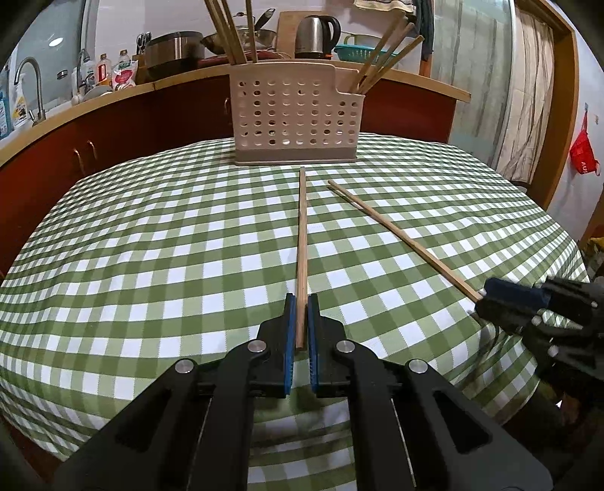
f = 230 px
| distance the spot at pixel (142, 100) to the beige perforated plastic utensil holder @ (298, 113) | 739 mm. |
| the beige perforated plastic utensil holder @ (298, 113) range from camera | 272 mm. |
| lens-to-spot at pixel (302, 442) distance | 83 mm. |
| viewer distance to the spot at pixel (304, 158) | 316 mm. |
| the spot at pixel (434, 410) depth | 45 mm. |
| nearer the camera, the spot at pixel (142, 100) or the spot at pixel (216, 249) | The spot at pixel (216, 249). |
